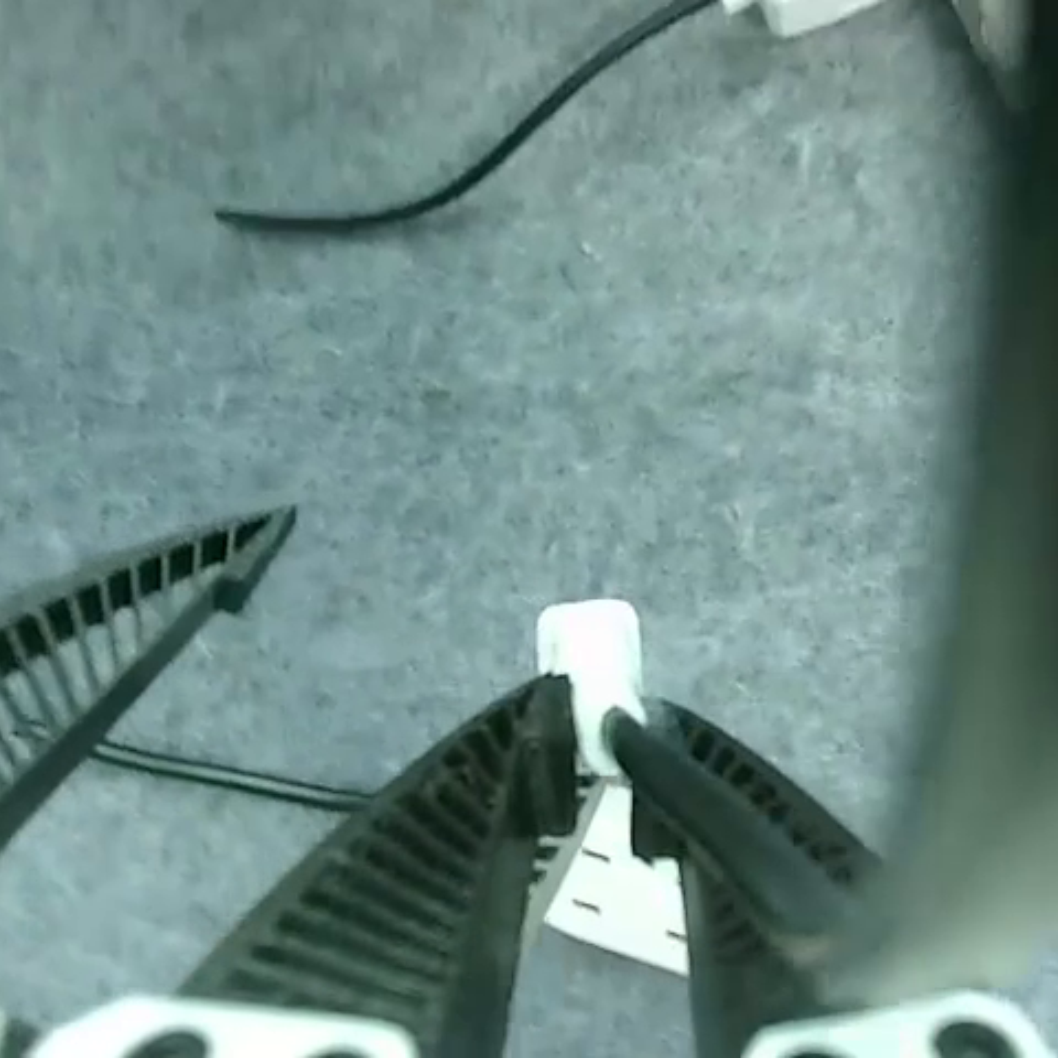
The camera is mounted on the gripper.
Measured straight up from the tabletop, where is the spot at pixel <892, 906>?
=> 125 mm
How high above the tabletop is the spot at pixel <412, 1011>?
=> 144 mm
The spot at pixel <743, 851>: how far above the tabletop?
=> 121 mm
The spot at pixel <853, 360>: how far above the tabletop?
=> 0 mm
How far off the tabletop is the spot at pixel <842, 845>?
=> 117 mm
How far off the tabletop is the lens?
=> 213 mm
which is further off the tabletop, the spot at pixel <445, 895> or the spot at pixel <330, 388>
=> The spot at pixel <445, 895>
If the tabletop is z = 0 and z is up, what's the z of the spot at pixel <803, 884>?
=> 125 mm
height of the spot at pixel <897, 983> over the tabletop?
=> 133 mm
